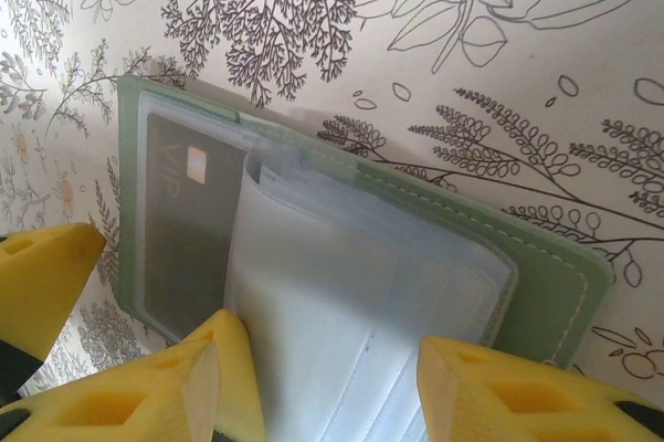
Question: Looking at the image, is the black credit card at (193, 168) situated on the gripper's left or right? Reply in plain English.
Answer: To bring the tool in line with the black credit card at (193, 168), nudge it left.

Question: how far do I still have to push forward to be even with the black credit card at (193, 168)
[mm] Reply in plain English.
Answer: The axial distance from the jaws to the black credit card at (193, 168) is 63 mm.

